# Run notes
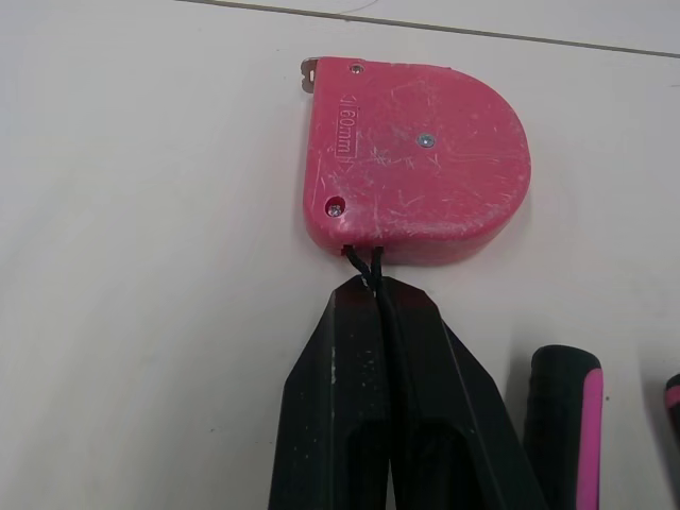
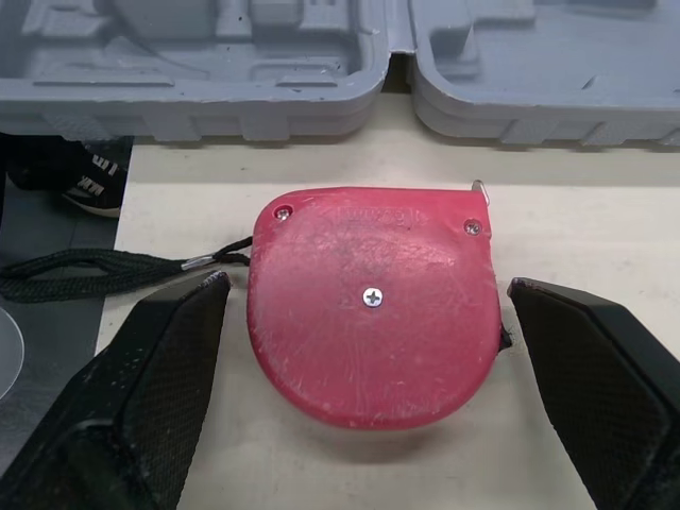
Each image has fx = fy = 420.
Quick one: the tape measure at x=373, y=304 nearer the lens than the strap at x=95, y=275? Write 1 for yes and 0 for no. 1
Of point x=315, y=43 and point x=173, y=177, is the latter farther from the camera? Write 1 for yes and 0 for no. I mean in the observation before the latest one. 0
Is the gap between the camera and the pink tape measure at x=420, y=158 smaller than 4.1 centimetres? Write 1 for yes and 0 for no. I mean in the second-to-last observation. 0
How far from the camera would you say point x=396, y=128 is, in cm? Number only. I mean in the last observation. 12.5
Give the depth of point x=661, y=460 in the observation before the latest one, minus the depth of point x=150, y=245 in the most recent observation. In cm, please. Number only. -2.1
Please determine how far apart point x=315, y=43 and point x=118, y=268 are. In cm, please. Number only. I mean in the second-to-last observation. 10.2
